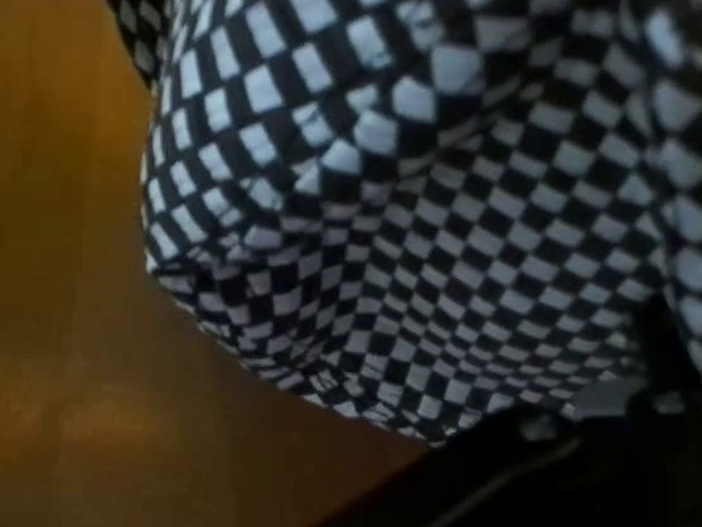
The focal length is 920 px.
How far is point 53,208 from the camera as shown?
665 millimetres

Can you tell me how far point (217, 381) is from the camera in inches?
23.37

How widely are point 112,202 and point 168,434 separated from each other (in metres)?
0.25

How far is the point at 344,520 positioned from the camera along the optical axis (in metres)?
0.10

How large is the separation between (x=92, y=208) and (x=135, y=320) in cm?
12.5

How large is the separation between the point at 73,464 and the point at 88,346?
0.338 feet

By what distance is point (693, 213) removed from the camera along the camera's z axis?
10.5 cm

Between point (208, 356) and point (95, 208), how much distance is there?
159 millimetres

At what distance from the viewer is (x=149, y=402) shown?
0.54 m

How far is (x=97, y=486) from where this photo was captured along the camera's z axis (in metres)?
0.47

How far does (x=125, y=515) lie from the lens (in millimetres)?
457

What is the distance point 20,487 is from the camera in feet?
1.44

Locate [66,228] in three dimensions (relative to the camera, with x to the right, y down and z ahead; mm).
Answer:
(-184, -23, 654)

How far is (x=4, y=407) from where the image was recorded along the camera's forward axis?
475 mm

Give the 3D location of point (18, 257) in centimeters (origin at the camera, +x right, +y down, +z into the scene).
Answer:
(-19.3, -0.3, 59.3)

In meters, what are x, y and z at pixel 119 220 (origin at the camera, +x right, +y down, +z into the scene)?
(-0.161, -0.031, 0.696)
